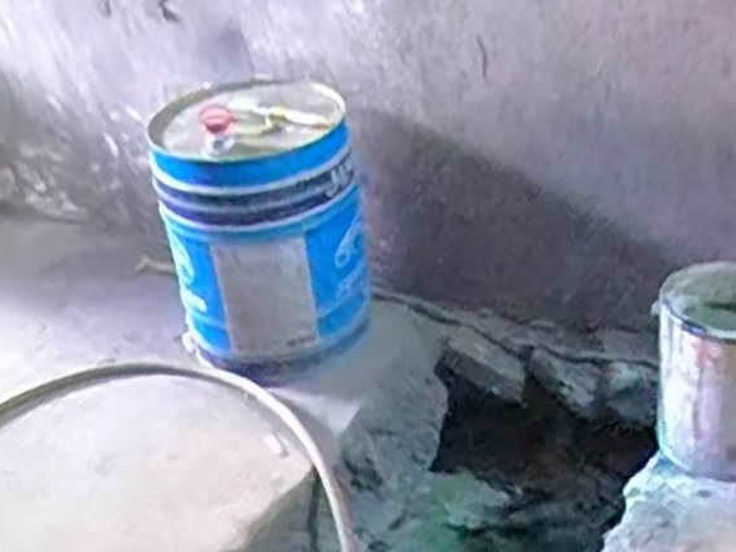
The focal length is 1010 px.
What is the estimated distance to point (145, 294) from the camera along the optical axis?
1.662 metres

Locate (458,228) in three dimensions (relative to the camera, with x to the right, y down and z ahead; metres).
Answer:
(0.132, -0.070, 1.478)

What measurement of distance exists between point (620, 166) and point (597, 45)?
156 millimetres

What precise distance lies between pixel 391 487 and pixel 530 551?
0.715 ft

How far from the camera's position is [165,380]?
4.830 ft

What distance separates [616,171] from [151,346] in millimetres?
730

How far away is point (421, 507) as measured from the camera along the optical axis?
4.749 feet

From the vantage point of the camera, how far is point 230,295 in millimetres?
1380

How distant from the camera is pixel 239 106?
138.1 centimetres

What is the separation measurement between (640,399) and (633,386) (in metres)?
0.020

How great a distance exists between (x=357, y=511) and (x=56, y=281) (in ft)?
2.177

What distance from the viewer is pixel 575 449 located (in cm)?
147.6

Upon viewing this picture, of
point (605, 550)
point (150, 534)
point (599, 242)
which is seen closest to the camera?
point (605, 550)

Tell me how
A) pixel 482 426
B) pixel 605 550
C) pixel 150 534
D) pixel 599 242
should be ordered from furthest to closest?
pixel 482 426, pixel 599 242, pixel 150 534, pixel 605 550

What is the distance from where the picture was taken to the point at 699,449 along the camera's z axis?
3.831ft

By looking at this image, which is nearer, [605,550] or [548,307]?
[605,550]

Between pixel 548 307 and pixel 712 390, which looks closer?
pixel 712 390

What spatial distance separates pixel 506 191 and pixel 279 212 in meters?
0.328

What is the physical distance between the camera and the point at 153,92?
66.61 inches

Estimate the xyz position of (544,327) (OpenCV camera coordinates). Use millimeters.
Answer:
(255, 75, 1445)

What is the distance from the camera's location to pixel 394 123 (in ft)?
4.779

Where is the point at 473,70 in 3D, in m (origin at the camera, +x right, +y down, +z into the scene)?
(0.142, -0.276, 1.352)

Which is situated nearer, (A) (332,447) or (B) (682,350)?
(B) (682,350)
